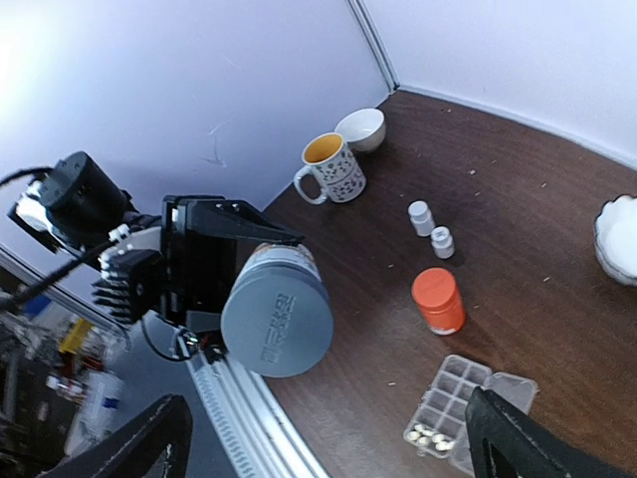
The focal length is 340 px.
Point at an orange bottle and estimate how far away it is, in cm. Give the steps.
Position in the image: (434, 289)
Opposite edges: (421, 310), (459, 291)
Span in pixels = sqrt((459 - 421)^2 + (310 - 291)^2) = 42 px
Physical span ≈ 4.9 cm
Distance from the camera = focal length * physical span / span in pixels = 340 * 4.9 / 42 = 39.7 cm
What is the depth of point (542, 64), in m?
0.474
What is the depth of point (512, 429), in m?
0.065
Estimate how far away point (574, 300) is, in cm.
37.1
